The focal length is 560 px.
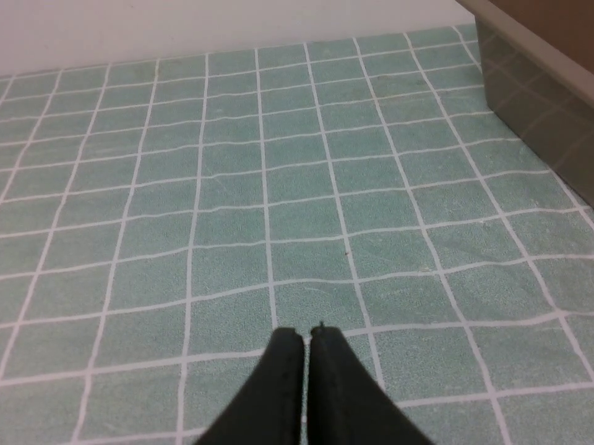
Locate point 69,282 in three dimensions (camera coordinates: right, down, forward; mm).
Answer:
(-132, 35, 324)

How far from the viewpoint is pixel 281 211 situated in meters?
0.36

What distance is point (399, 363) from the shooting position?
10.47 inches

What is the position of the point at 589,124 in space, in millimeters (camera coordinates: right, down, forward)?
(151, -51, 291)

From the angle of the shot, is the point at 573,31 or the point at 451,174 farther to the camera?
the point at 573,31

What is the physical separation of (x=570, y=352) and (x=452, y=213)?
109 mm

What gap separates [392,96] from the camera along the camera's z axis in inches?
17.88

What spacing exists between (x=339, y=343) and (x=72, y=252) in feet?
0.92

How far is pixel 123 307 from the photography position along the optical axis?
306mm

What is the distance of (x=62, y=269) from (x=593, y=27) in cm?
42.0

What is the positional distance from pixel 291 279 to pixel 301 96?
205mm

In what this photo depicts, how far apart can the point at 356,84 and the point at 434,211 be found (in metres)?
0.17

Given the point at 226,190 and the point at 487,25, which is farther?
the point at 226,190

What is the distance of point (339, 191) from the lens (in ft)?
1.21

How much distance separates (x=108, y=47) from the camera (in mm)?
535

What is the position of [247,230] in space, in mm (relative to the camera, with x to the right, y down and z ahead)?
(-31, 5, 346)

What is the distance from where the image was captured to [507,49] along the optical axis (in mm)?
341

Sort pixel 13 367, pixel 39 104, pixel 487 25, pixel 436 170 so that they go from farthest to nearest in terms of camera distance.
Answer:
1. pixel 39 104
2. pixel 436 170
3. pixel 487 25
4. pixel 13 367

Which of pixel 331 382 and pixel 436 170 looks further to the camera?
pixel 436 170

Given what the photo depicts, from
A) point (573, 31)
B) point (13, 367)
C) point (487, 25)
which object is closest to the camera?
point (13, 367)

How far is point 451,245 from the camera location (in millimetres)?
322

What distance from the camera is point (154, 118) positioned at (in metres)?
0.46

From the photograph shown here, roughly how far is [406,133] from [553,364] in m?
0.20
